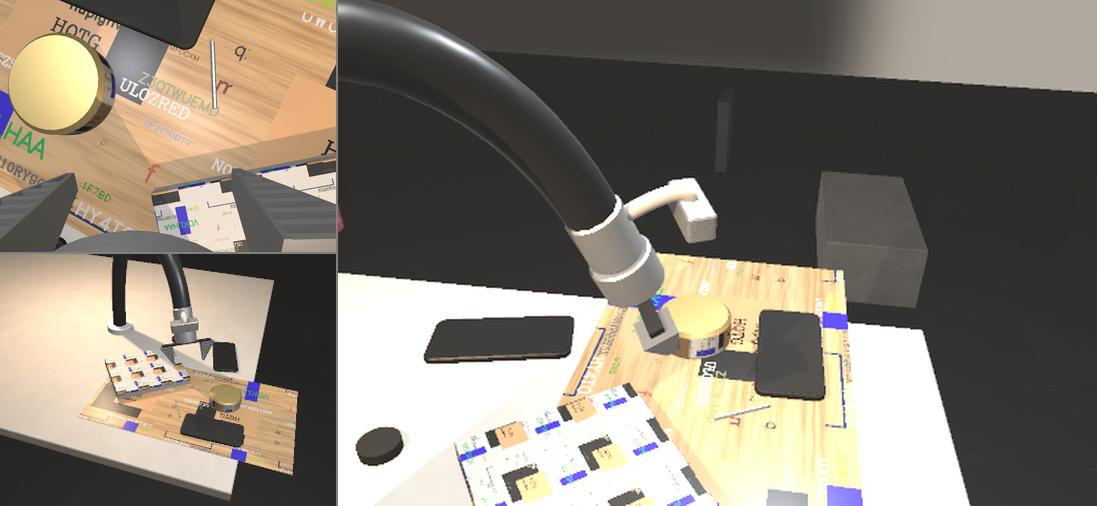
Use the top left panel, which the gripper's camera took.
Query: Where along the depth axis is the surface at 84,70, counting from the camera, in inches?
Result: Depth: 7.2 in.
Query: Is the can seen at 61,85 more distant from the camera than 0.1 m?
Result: Yep.
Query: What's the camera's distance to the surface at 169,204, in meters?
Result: Looks like 0.186 m.
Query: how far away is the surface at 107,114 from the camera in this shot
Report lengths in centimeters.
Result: Looks like 21.0 cm.
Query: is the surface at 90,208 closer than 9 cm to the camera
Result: Nope.
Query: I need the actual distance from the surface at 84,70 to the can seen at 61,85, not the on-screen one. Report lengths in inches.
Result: approx 0.9 in
